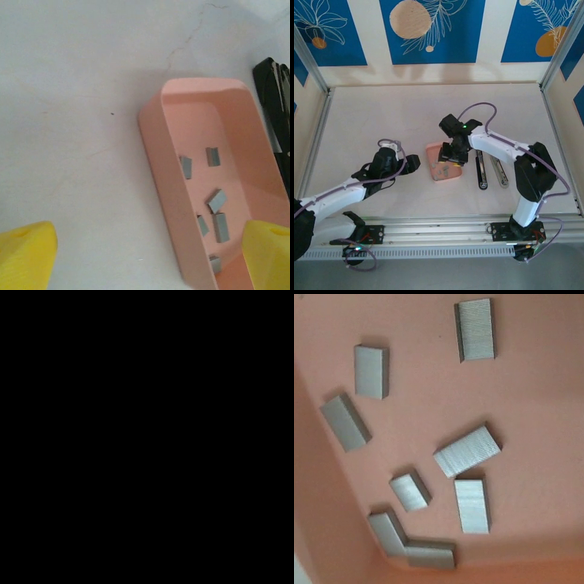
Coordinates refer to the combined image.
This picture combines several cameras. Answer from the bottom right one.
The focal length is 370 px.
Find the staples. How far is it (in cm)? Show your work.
Position in the image: (466, 450)
Edge pixels: (459, 439), (474, 466)
Apparent span = sqrt((474 - 459)^2 + (466 - 439)^2) = 31 px
Actual span: about 1.3 cm
Distance = focal length * actual span / apparent span = 370 * 1.3 / 31 = 15.5 cm
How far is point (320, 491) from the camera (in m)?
0.16
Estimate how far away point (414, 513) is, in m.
0.18
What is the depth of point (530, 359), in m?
0.13
